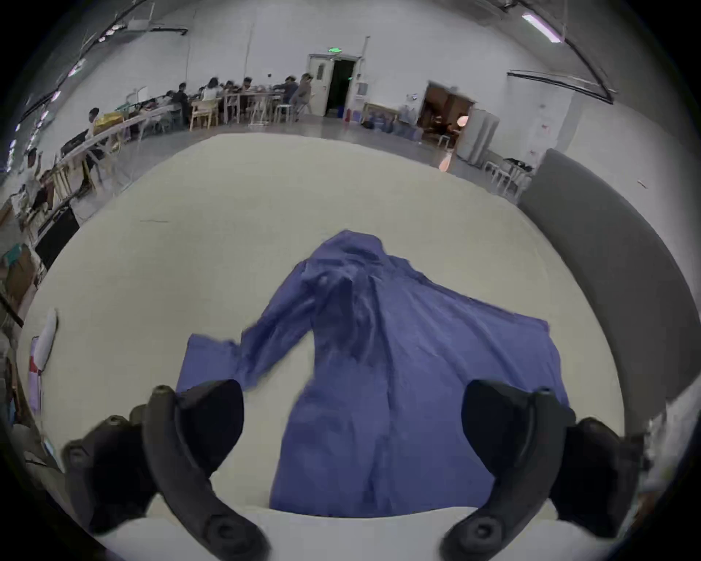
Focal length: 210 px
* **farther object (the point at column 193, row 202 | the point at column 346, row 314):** The point at column 193, row 202
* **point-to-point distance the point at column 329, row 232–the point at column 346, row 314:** 20 cm
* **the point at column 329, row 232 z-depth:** 41 cm
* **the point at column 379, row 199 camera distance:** 56 cm
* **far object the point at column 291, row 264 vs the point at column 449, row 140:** The point at column 449, row 140
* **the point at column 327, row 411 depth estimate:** 21 cm
